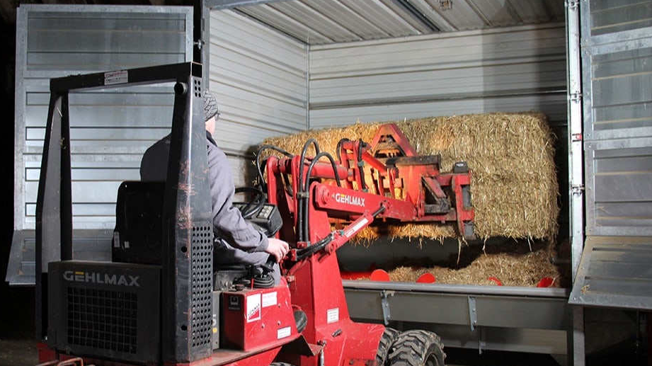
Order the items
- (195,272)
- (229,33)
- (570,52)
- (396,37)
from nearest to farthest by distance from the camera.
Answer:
(195,272), (570,52), (229,33), (396,37)

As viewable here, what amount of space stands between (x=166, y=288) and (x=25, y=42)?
195 inches

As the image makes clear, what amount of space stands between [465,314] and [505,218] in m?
1.18

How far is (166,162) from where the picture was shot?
3436mm

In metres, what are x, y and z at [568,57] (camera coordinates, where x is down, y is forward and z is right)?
(-1.08, 6.06, 2.08)

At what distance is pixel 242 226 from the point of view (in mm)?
3371

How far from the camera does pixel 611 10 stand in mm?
5968

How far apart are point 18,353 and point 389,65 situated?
5.62 metres

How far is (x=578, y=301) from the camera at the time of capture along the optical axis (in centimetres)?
537

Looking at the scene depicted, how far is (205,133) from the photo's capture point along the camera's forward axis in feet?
10.3

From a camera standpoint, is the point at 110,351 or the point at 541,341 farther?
the point at 541,341

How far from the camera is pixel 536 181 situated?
6.88 meters

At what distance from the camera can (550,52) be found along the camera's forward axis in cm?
832

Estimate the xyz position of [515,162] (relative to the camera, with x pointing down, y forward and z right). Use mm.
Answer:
(-203, 6941, 1867)

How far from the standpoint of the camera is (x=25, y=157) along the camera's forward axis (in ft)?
22.4

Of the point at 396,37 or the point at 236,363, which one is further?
the point at 396,37

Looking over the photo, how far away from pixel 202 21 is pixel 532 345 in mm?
4624

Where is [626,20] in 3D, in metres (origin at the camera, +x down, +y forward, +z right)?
(-1.35, 5.91, 2.51)

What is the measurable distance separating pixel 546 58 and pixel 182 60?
4291mm

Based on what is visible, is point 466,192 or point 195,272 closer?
point 195,272

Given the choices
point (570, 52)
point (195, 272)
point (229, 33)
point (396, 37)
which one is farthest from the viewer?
point (396, 37)

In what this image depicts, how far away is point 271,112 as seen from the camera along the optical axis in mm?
8536

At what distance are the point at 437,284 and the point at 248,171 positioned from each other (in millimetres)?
2830
